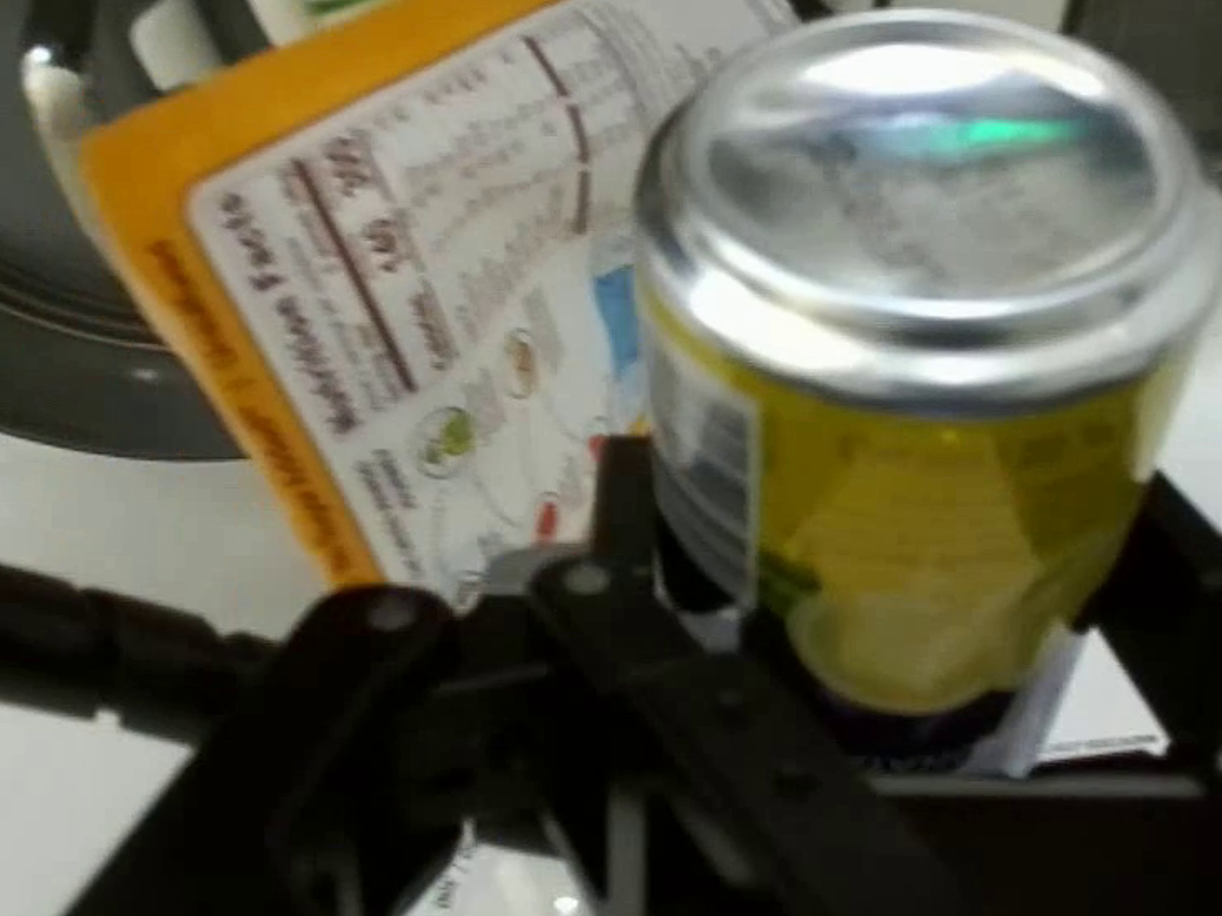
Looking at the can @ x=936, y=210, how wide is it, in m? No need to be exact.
0.05 m

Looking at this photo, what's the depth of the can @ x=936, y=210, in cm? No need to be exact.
11 cm

